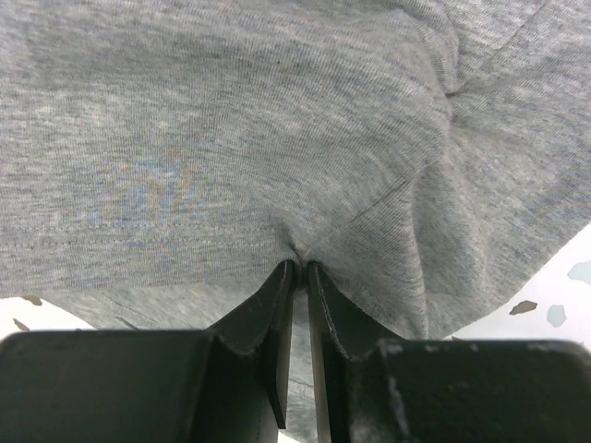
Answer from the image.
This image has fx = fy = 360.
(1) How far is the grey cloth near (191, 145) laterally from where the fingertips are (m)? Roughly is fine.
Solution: 0.04m left
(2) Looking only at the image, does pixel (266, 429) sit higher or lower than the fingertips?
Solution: lower
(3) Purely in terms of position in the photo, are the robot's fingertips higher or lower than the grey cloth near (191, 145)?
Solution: lower
